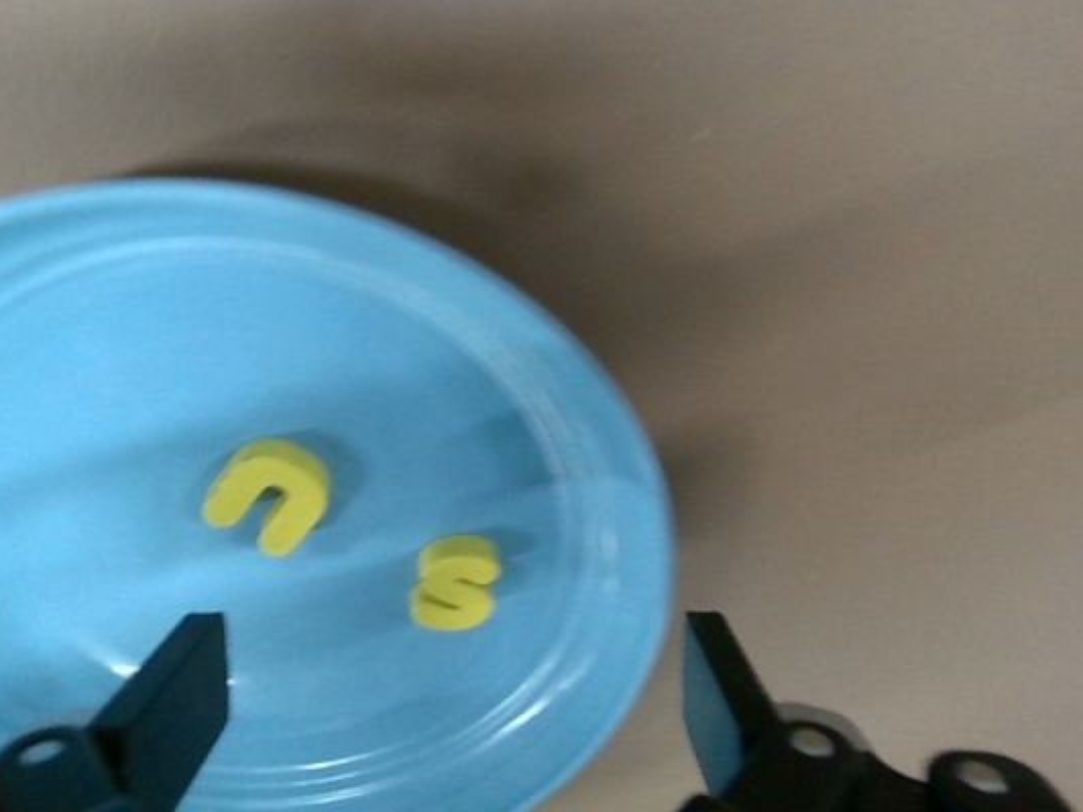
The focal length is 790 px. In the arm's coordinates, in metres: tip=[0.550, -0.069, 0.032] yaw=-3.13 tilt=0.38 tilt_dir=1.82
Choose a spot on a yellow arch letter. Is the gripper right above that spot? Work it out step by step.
Yellow arch letter: at (302, 479)
Going straight down, the gripper lands at: (451, 532)
Offset right in the picture ≈ -0.033 m
Offset up in the picture ≈ 0.020 m
Picture right, in the arm's axes = (cos(yaw), sin(yaw)) = (cos(-3.13), sin(-3.13)) = (-1.000, -0.012)
Picture up, in the arm's axes = (-sin(yaw), cos(yaw)) = (0.012, -1.000)
Move = offset right * picture right + offset up * picture up = -0.033 * (-1.000, -0.012) + 0.020 * (0.012, -1.000) = (0.033, -0.020) m
New position = tip + move = (0.550, -0.069) + (0.033, -0.020) = (0.583, -0.089) m
Distance to move = sqrt(0.033^2 + (-0.020)^2) = 0.039 m
Lined up (within 0.02 m)? 0.039 >= 0.02, so no
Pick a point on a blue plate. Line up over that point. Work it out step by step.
Blue plate: at (13, 365)
Going straight down, the gripper lands at: (451, 532)
Offset right in the picture ≈ -0.089 m
Offset up in the picture ≈ 0.052 m
Picture right, in the arm's axes = (cos(yaw), sin(yaw)) = (cos(-3.13), sin(-3.13)) = (-1.000, -0.012)
Picture up, in the arm's axes = (-sin(yaw), cos(yaw)) = (0.012, -1.000)
Move = offset right * picture right + offset up * picture up = -0.089 * (-1.000, -0.012) + 0.052 * (0.012, -1.000) = (0.090, -0.051) m
New position = tip + move = (0.550, -0.069) + (0.090, -0.051) = (0.640, -0.120) m
Distance to move = sqrt(0.090^2 + (-0.051)^2) = 0.103 m
Lined up before moving (within 0.02 m)? 0.103 >= 0.02, so no
